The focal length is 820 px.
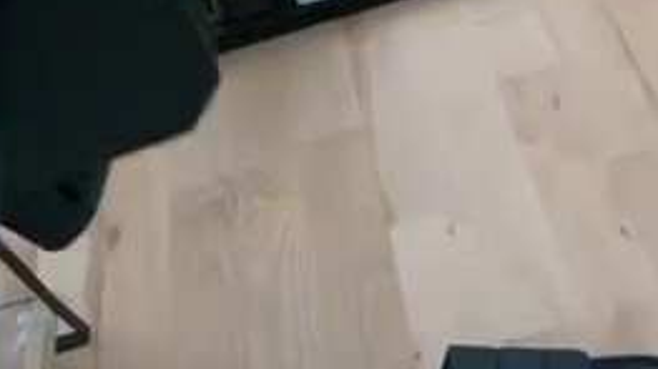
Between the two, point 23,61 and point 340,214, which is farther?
point 340,214

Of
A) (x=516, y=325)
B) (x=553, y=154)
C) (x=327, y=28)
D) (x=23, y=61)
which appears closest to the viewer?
(x=23, y=61)

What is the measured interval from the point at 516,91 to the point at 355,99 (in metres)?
0.11

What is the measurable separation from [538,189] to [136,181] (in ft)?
0.93

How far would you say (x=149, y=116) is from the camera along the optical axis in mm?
172

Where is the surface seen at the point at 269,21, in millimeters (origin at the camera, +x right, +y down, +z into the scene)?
(-42, -123, 644)

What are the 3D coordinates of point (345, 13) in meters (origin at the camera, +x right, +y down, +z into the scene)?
(0.015, -0.130, 0.644)

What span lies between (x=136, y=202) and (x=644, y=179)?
338mm

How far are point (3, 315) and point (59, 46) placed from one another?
0.37m

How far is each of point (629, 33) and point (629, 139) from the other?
0.313 feet

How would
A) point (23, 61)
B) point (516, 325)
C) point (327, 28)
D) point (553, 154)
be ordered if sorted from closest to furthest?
point (23, 61), point (516, 325), point (553, 154), point (327, 28)

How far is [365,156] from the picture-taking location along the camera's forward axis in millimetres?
546

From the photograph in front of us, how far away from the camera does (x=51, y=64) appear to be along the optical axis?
0.525ft

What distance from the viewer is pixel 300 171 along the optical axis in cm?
55.4

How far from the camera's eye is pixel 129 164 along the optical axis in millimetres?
607

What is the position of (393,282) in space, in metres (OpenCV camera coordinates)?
(0.039, 0.058, 0.475)

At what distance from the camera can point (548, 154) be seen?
1.645 ft

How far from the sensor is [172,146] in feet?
1.99

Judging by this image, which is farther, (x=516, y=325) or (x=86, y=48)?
(x=516, y=325)

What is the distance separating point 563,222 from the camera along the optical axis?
467mm

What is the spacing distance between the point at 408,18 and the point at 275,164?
0.516 ft

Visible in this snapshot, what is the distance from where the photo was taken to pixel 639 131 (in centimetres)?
49.2

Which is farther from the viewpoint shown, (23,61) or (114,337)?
(114,337)
